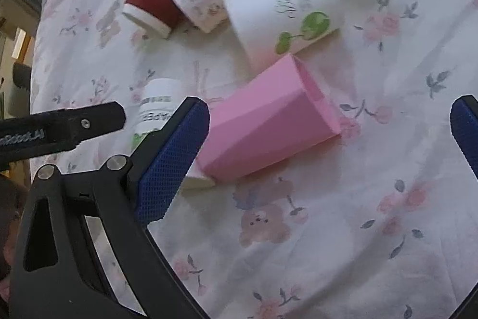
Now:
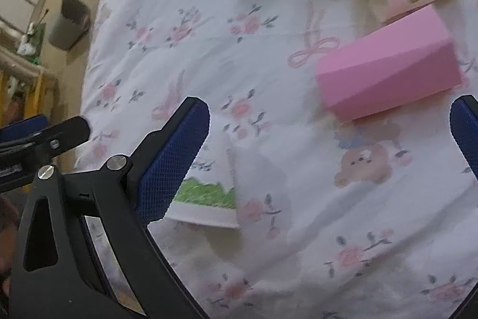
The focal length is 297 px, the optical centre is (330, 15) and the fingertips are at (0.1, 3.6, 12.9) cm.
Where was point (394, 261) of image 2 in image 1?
[315, 313]
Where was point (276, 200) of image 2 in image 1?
[196, 260]
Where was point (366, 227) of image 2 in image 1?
[276, 284]
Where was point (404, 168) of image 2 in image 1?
[302, 225]
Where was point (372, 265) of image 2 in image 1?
[291, 318]
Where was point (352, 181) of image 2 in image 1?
[253, 241]
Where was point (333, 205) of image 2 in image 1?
[242, 264]
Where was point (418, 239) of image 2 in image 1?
[332, 292]
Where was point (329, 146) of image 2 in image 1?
[229, 206]
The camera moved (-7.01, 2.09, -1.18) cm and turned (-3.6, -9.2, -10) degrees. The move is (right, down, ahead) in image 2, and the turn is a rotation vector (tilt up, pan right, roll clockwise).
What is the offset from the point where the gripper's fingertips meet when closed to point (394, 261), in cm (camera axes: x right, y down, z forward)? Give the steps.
In image 1: (315, 313)
Lens distortion: too large to triangulate
Depth by eye ≈ 14.7 cm
Right of the camera ≈ 4.4 cm
Down from the camera ≈ 16.8 cm
Offset = (right, down, depth) − fingertips = (4.4, 16.8, 14.7) − (0.1, 3.6, 12.9) = (4.3, 13.2, 1.8) cm
Between the fingers? no
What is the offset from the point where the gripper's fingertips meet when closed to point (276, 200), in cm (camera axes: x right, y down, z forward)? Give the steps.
In image 1: (196, 260)
Lens distortion: too large to triangulate
Depth by eye ≈ 20.3 cm
Right of the camera ≈ -4.4 cm
Down from the camera ≈ 14.9 cm
Offset = (right, down, depth) − fingertips = (-4.4, 14.9, 20.3) − (0.1, 3.6, 12.9) = (-4.5, 11.3, 7.4) cm
Between the fingers? no
